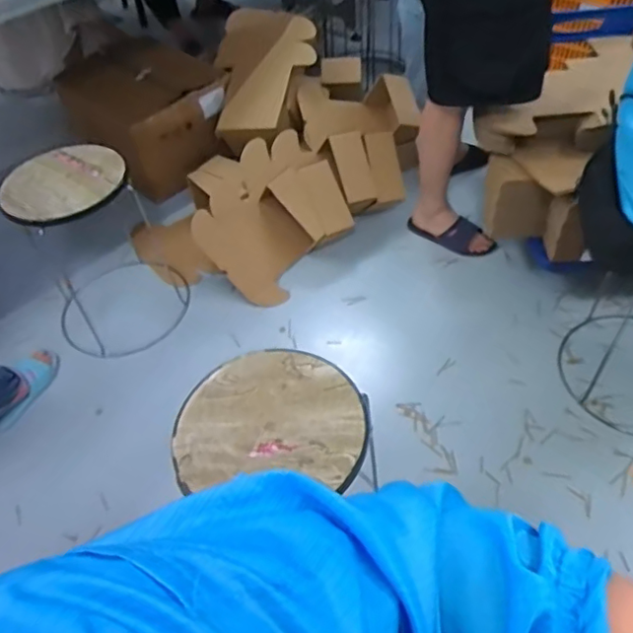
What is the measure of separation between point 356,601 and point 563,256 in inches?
51.91

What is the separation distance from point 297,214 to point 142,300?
0.486 meters

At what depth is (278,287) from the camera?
1.631m

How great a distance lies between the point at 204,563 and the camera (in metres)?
0.236

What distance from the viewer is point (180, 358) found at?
1531 mm

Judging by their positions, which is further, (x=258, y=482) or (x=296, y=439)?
(x=296, y=439)

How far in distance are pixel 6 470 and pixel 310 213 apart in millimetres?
993

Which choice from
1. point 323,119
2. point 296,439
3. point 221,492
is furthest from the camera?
point 323,119

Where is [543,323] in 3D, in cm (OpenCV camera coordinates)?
(58.7, 1.9, 148.6)

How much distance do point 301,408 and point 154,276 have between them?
905 mm

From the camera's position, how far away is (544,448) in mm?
1262

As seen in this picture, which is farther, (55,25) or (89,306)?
(55,25)

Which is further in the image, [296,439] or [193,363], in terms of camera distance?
[193,363]

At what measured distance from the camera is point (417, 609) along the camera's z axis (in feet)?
0.933

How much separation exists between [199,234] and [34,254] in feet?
1.461

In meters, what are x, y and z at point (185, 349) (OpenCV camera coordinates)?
(-0.344, 0.086, 1.549)

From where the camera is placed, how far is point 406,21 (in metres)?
1.940

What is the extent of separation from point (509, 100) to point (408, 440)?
817 millimetres

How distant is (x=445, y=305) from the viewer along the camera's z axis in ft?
5.194

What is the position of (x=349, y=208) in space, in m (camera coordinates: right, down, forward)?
(0.096, -0.313, 1.675)

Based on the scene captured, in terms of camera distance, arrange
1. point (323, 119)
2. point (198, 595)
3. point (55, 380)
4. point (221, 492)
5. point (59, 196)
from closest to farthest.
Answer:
point (198, 595), point (221, 492), point (59, 196), point (55, 380), point (323, 119)

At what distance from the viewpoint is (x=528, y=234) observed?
1.490 m

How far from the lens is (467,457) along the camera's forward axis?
4.129 ft
